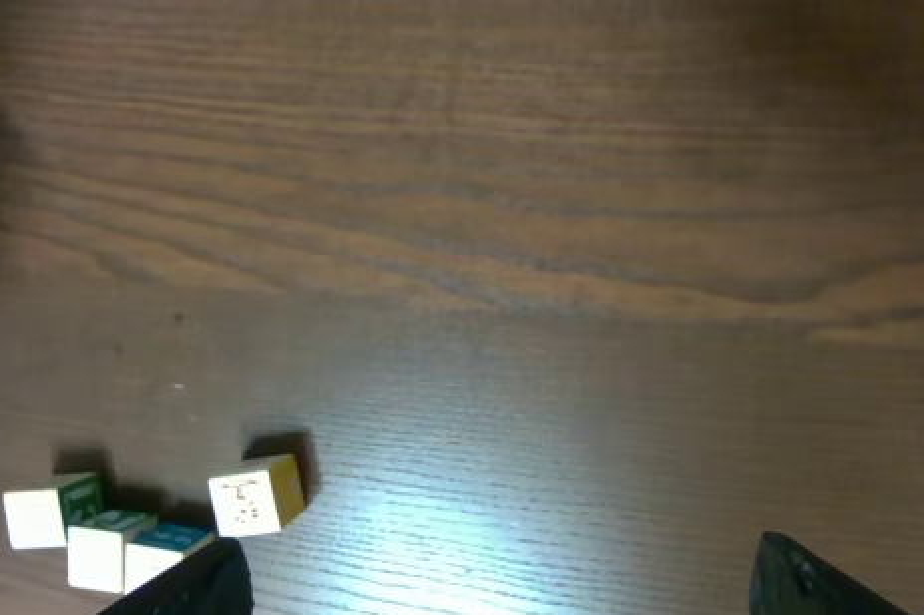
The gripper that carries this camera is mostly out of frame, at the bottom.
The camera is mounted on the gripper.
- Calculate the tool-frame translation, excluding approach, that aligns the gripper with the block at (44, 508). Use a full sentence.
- It's 218 millimetres left and 127 millimetres down in the gripper's frame.
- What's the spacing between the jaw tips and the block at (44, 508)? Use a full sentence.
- Right now, the block at (44, 508) is 310 millimetres from the gripper tips.
